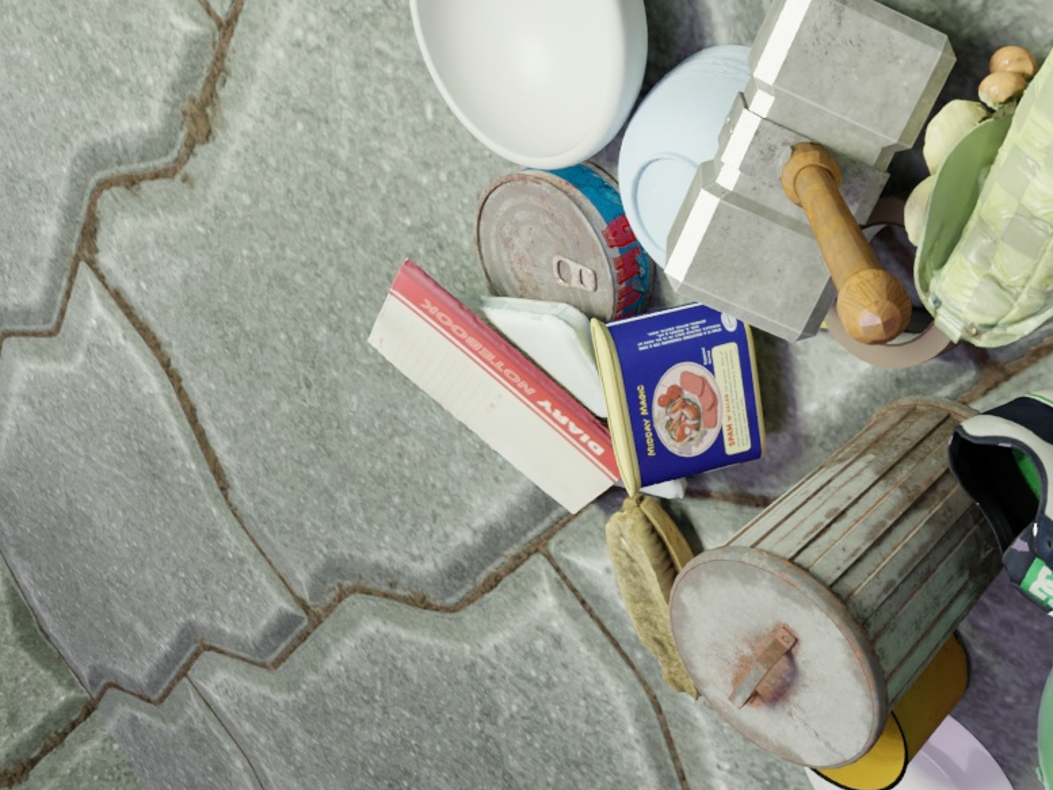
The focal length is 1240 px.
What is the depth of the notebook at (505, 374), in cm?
89.8
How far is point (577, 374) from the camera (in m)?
0.89
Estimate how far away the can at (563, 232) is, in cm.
85.7
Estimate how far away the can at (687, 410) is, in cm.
79.8
